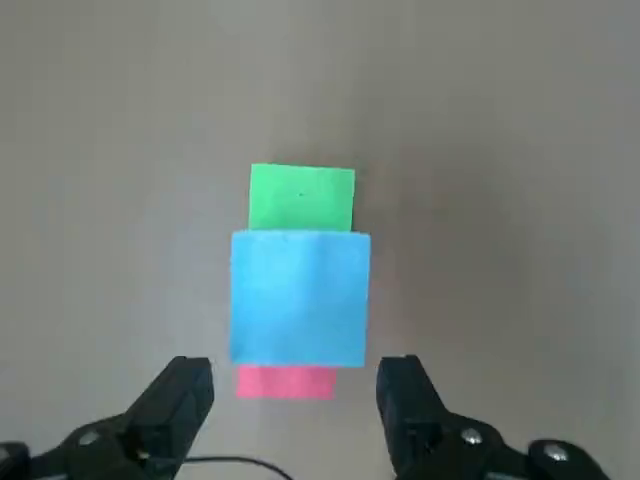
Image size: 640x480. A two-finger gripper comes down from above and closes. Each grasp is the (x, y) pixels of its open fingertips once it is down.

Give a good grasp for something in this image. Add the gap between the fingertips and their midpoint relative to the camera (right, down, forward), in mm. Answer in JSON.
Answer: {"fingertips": [[219, 283], [381, 291]], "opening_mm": 85, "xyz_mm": [-12, 23, 203]}

